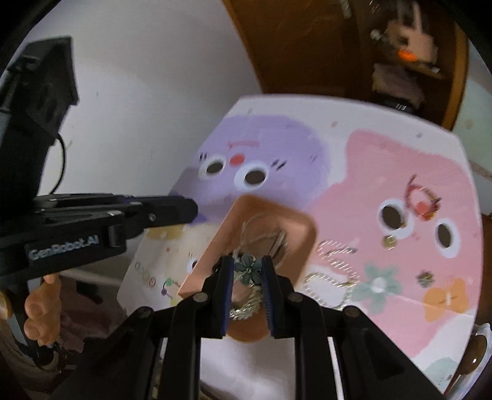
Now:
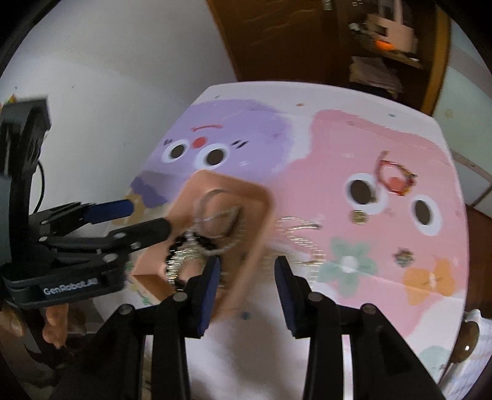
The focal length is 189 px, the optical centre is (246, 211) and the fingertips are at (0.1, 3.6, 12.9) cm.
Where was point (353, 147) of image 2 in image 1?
[385, 170]
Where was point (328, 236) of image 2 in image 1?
[362, 259]
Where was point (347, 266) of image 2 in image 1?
[377, 287]
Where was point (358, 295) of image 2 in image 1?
[384, 313]
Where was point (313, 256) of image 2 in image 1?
[349, 278]
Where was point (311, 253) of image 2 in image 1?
[347, 275]
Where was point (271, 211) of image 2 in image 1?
[312, 235]
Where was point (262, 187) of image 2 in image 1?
[303, 213]
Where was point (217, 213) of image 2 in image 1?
[261, 237]
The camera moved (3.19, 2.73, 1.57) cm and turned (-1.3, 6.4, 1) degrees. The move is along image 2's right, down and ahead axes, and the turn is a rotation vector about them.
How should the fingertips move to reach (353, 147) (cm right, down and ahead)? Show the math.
Match in image 1: (385, 170)
Lens distortion: too large to triangulate
Estimated depth ≈ 26.7 cm
Right of the camera ≈ 18.0 cm
Down from the camera ≈ -10.9 cm
From the fingertips = (right, down, depth) - fingertips = (18.0, -10.9, 26.7) - (0.1, 3.6, 12.9) = (17.9, -14.5, 13.8) cm
Would closing now pinch that exact spot? no
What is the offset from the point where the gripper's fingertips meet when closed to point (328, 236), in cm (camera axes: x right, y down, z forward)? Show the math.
Match in image 1: (362, 259)
Lens distortion: too large to triangulate
Estimated depth ≈ 21.8 cm
Right of the camera ≈ 10.2 cm
Down from the camera ≈ 3.0 cm
From the fingertips = (right, down, depth) - fingertips = (10.2, 3.0, 21.8) - (0.1, 3.6, 12.9) = (10.1, -0.6, 8.9) cm
Would closing now pinch that exact spot? no
